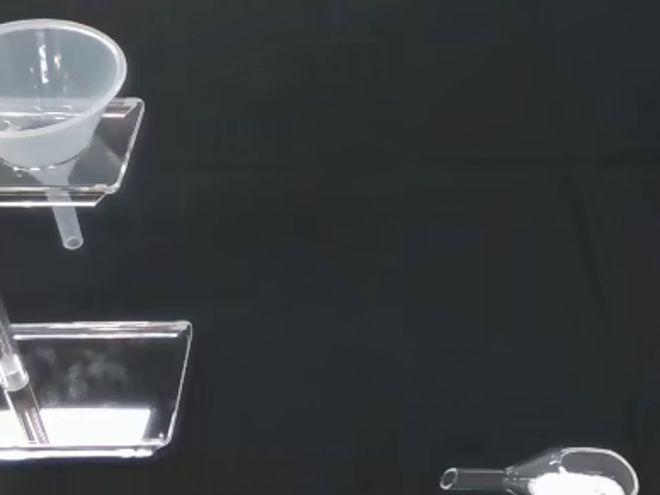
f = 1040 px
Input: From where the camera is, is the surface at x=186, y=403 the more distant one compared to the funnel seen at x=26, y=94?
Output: yes
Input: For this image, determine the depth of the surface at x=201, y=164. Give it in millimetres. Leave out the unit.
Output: 817
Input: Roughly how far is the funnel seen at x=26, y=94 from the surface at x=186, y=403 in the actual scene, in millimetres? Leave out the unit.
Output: 215
